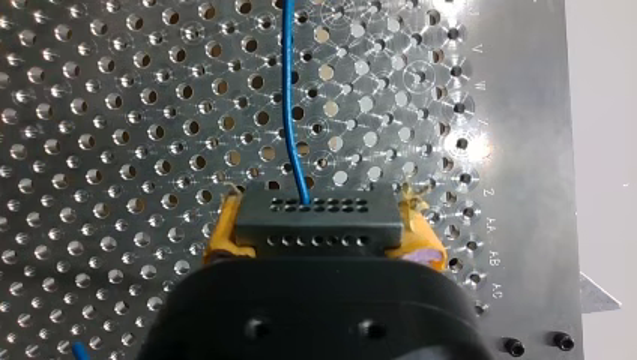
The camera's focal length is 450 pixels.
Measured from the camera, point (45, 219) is 26cm away.
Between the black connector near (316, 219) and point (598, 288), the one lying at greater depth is point (598, 288).
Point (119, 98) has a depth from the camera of 26cm.
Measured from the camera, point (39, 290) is 27cm away.
